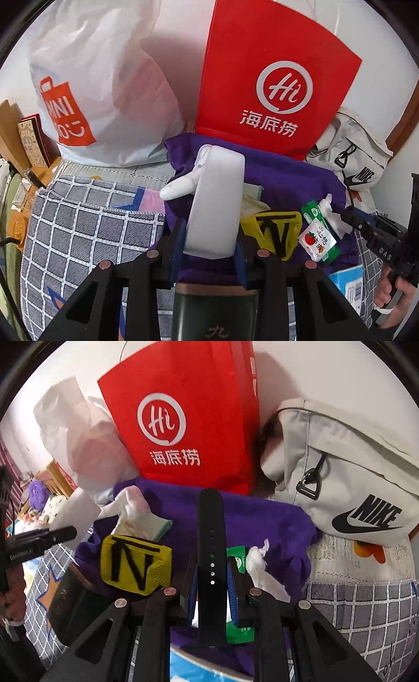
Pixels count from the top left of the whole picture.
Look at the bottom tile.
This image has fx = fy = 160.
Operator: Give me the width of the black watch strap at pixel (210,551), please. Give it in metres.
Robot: That'd be about 0.019 metres.
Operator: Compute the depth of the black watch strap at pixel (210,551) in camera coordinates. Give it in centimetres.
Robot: Looks like 10.9 centimetres.
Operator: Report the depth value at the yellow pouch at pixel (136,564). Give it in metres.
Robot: 0.189 metres, roughly.
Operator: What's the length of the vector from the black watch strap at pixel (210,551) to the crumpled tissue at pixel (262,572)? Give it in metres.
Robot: They're about 0.093 metres apart.
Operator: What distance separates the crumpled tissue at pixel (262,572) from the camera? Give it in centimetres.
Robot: I'd say 17.1 centimetres.
